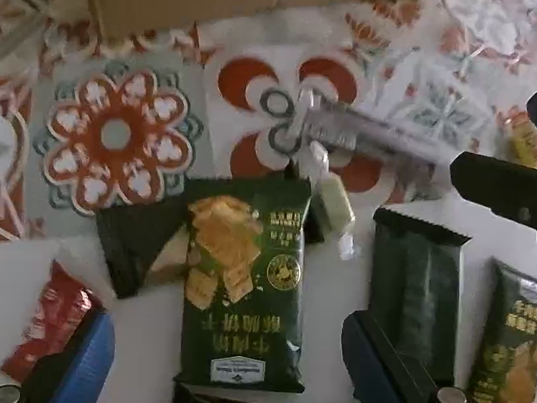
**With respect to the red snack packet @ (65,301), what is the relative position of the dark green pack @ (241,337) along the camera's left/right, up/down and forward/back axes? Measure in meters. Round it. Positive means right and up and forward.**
(0.07, -0.01, 0.00)

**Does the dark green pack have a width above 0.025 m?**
yes

